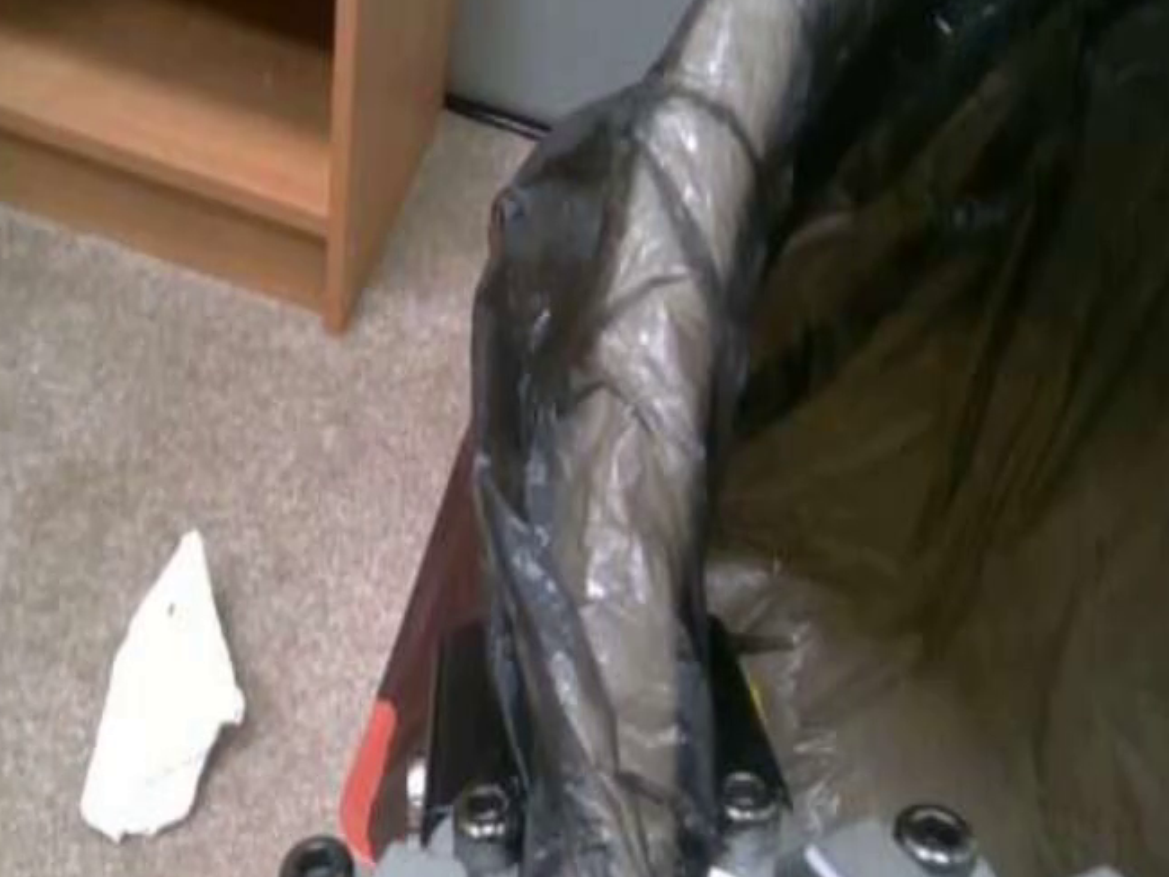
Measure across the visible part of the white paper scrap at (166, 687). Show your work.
Real size ≈ 6.8 cm
Opposite edges: (112, 675), (243, 706)
Size in the image = sqrt((243 - 112)^2 + (706 - 675)^2) = 135 px
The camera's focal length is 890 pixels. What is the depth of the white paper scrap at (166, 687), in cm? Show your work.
Depth = focal length * real size / size in the image = 890 * 6.8 / 135 = 44.8 cm
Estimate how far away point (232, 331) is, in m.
0.64
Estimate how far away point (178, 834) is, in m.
0.44
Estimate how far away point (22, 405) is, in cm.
56.9
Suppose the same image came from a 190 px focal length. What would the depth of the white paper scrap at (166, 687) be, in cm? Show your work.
Depth = focal length * real size / size in the image = 190 * 6.8 / 135 = 9.6 cm
